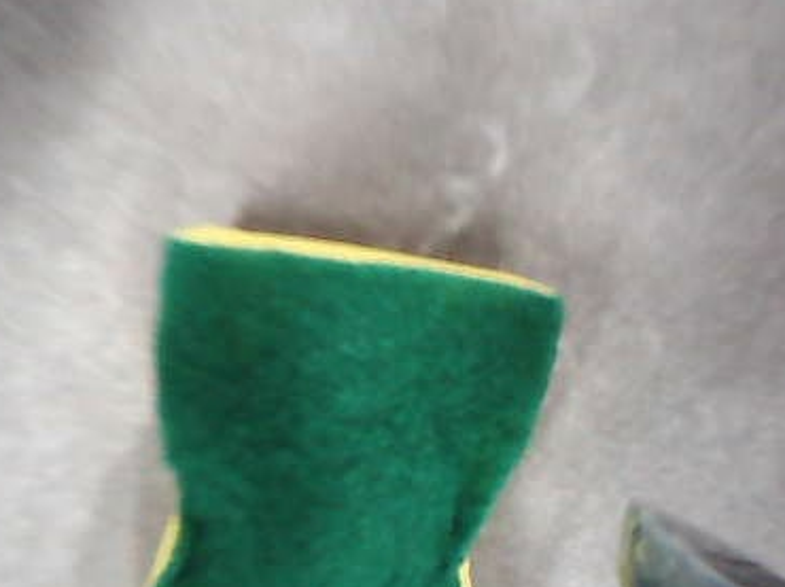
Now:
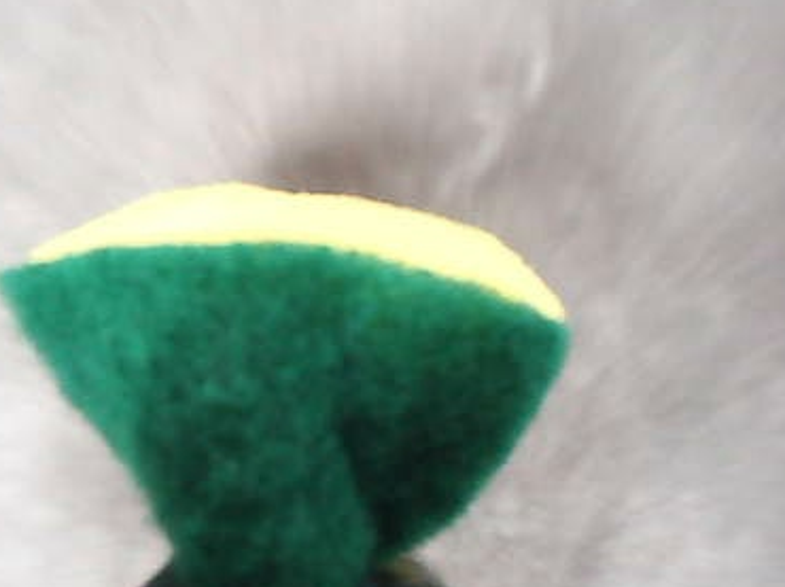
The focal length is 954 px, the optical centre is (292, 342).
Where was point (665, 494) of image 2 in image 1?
[617, 500]
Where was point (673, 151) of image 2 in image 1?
[608, 219]
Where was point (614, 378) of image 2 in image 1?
[569, 402]
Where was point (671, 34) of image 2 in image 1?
[601, 129]
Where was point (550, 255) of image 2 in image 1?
hidden
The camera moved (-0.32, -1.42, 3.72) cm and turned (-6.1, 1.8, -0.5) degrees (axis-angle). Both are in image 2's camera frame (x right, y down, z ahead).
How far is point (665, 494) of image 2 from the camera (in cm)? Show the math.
Same point in image 1: (617, 500)
Lens distortion: small
Corrected for the turn = (617, 500) rotated by (6.1, -1.8, 0.5) degrees = (579, 399)
Parallax in y = 399 - 494 = -95 px
Pixels from centre = 399 - 342 = 57 px
Depth = (focal length * move down - pixels from centre * move ahead) / parallax = (954 * (-1.42) - 57 * 3.72) / (-95) = (-1354.68 - 212.04) / (-95) = -1566.72 / (-95) = 16.5 cm
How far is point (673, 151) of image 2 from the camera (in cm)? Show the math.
Same point in image 1: (608, 219)
Lens distortion: small
Corrected for the turn = (608, 219) rotated by (6.1, -1.8, 0.5) degrees = (582, 118)
Parallax in x = 582 - 673 = -91 px
Pixels from centre = 582 - 292 = 290 px
Depth = (focal length * move right - pixels from centre * move ahead) / parallax = (954 * (-0.32) - 290 * 3.72) / (-91) = (-305.28 - 1078.8) / (-91) = -1384.08 / (-91) = 15.2 cm
